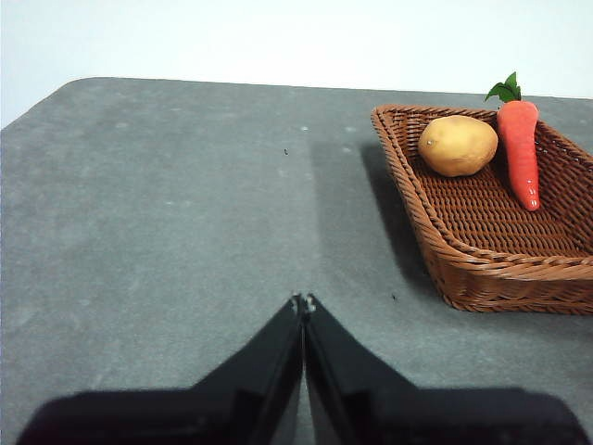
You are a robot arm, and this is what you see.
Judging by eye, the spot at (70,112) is 21.5 inches from the camera.
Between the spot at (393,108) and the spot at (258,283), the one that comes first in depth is the spot at (258,283).
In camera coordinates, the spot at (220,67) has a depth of 27.5 inches.
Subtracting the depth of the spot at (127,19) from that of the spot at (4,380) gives -16.6 inches.
